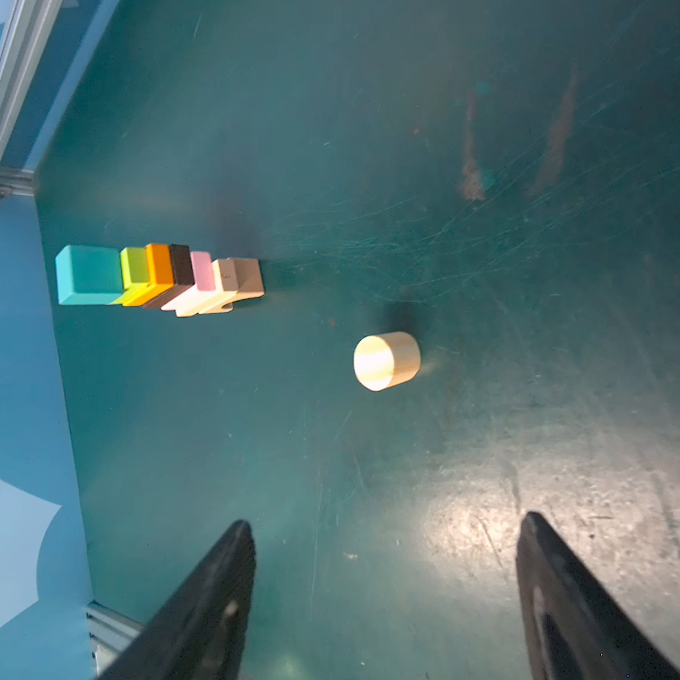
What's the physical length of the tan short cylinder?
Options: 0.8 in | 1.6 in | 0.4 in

1.6 in

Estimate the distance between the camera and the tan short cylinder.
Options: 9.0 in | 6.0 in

9.0 in

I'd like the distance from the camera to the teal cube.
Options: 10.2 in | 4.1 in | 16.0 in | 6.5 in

10.2 in

